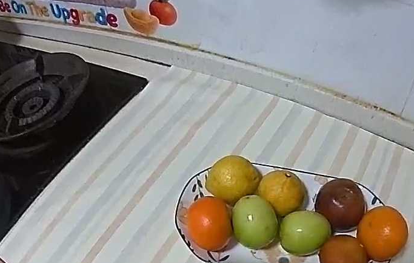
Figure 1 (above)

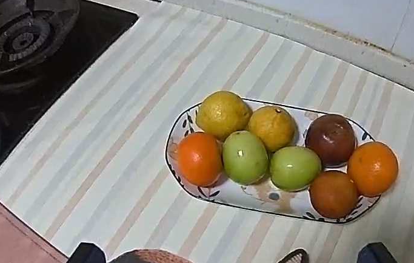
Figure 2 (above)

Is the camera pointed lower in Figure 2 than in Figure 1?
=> yes
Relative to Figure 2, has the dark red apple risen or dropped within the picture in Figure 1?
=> dropped
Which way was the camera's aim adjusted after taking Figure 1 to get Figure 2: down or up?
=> down
